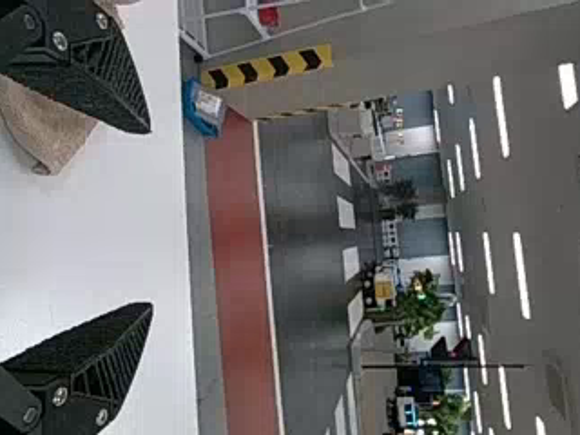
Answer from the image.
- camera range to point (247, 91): 2.522 metres
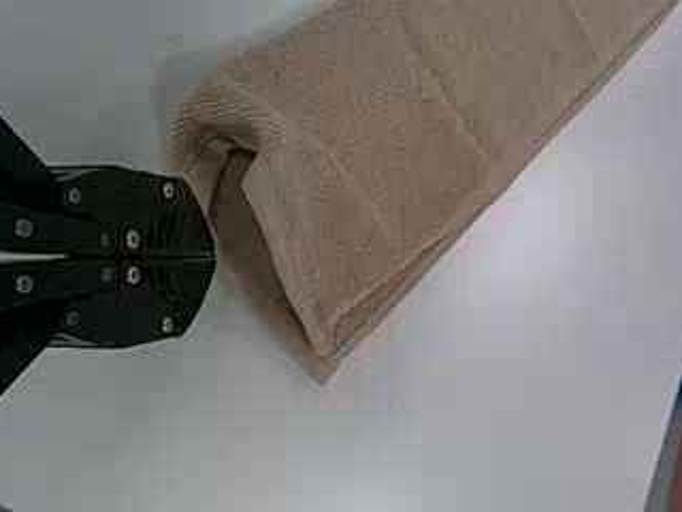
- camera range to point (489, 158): 0.328 metres
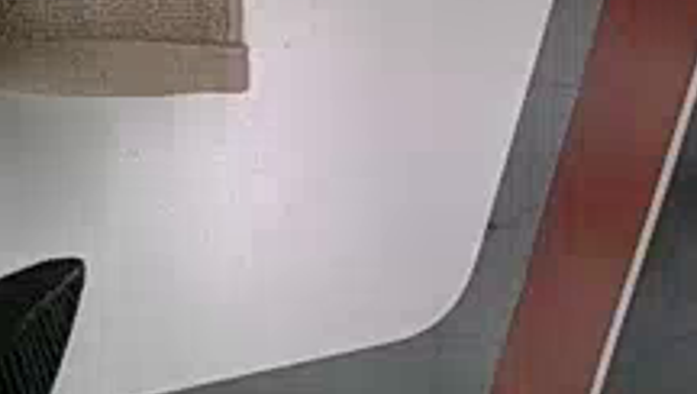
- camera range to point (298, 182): 0.281 metres
